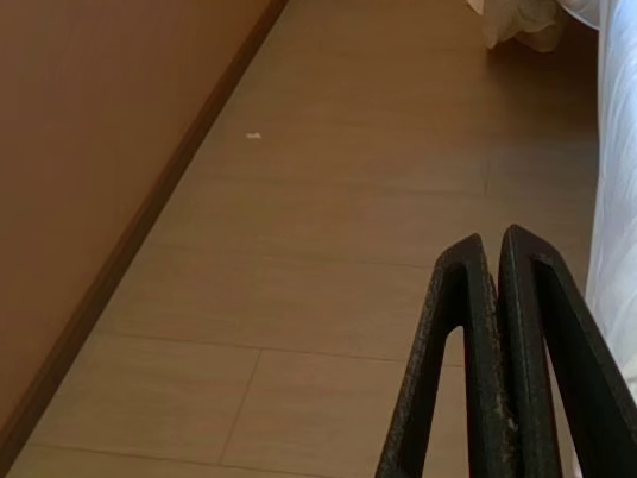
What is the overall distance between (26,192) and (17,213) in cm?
3.5

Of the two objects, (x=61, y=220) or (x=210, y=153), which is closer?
(x=61, y=220)

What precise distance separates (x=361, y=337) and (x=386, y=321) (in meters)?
0.048

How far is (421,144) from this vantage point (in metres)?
1.507

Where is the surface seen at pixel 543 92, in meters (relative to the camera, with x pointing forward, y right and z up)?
(1.613, 0.481, 0.312)

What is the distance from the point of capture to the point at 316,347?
113.9 centimetres

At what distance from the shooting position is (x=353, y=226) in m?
1.345

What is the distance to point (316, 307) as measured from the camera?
1203 mm

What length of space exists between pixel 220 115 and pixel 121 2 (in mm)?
398

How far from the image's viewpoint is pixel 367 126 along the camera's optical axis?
1575mm

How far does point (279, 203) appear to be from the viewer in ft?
4.630

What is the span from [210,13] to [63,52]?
0.526 m

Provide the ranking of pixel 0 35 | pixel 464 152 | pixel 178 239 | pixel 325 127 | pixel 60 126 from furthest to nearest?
pixel 325 127
pixel 464 152
pixel 178 239
pixel 60 126
pixel 0 35

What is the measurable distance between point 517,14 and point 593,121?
280 millimetres

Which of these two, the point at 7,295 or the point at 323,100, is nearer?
the point at 7,295

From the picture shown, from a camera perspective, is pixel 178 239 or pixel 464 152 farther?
pixel 464 152

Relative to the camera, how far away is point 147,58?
4.500 ft

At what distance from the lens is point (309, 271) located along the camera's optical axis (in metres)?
1.267

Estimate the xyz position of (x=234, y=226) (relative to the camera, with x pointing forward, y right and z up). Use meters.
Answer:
(1.376, -0.139, 0.019)

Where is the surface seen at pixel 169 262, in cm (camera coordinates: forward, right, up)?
(132.1, -24.0, -4.1)

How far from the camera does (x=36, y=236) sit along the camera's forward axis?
1090 millimetres

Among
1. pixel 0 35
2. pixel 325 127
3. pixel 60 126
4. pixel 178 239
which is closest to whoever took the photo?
pixel 0 35

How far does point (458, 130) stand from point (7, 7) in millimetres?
836
